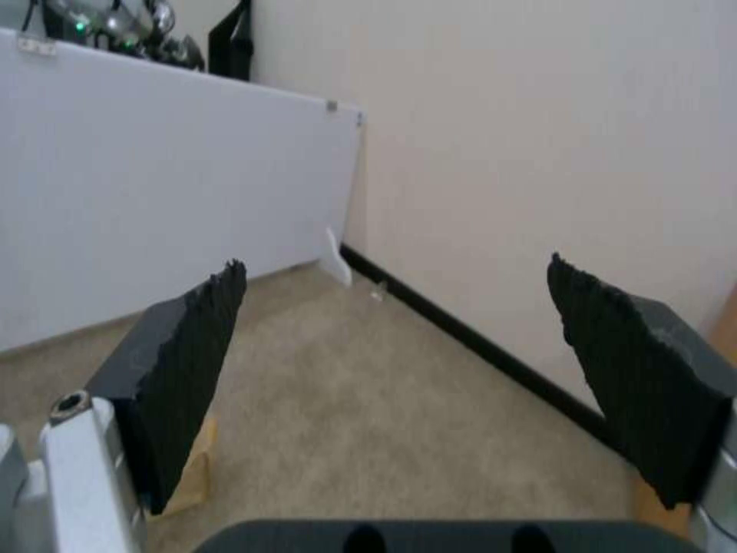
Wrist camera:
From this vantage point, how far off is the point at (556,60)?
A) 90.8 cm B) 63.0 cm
A) 90.8 cm
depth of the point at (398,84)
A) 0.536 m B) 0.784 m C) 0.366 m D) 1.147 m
D) 1.147 m
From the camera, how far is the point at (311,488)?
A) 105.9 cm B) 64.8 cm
B) 64.8 cm
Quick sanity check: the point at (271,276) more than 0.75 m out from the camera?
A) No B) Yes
B) Yes
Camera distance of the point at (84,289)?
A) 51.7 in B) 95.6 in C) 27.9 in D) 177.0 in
C) 27.9 in
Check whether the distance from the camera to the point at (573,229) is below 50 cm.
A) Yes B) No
B) No
